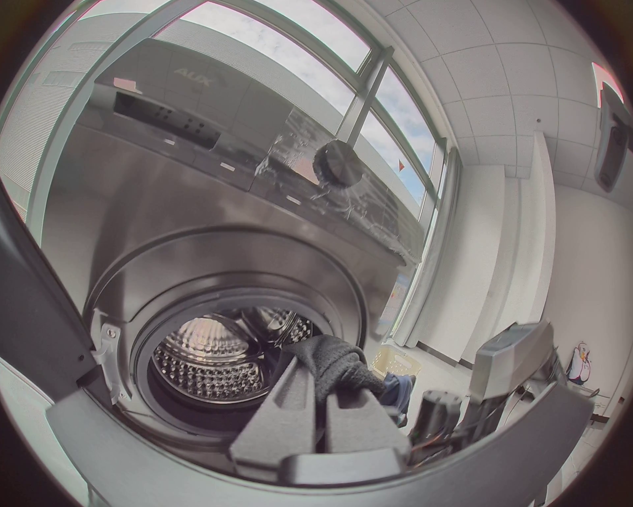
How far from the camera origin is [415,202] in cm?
183.1

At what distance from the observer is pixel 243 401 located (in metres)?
0.28

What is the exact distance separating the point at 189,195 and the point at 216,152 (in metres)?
0.04

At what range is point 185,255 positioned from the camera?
14.0 centimetres

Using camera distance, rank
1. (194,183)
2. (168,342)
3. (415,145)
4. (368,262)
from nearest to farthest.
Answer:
1. (194,183)
2. (368,262)
3. (168,342)
4. (415,145)

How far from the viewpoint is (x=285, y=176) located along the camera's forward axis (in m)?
0.16

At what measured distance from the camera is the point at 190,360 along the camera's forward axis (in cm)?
39.9

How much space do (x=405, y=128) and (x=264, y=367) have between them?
2172 mm

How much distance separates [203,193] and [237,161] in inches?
1.62

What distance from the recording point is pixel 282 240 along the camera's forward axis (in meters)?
0.19

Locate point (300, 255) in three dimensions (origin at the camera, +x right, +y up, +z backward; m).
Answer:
(-0.020, -0.003, -0.206)

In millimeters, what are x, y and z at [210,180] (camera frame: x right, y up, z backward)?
(-91, 63, -127)

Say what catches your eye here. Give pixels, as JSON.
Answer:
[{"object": "black cloth", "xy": [329, 359]}]

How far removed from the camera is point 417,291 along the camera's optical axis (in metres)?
1.88

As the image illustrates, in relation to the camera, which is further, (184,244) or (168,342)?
(168,342)

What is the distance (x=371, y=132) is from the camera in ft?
3.80

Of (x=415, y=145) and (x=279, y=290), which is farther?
(x=415, y=145)

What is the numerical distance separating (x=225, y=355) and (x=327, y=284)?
49.8 cm
